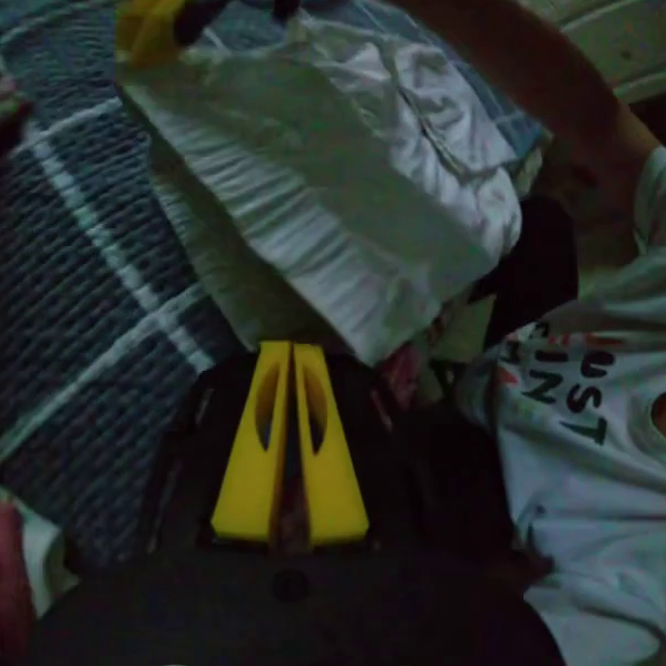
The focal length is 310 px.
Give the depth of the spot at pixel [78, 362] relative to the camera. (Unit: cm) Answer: Around 15.7 centimeters.
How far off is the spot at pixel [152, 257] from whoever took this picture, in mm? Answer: About 192 millimeters from the camera.
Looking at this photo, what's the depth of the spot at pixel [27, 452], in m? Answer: Depth: 0.127 meters.
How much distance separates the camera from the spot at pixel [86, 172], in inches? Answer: 6.6 inches, roughly.
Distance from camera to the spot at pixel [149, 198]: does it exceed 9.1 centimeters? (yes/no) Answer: yes
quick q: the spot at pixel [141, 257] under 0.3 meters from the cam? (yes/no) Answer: yes
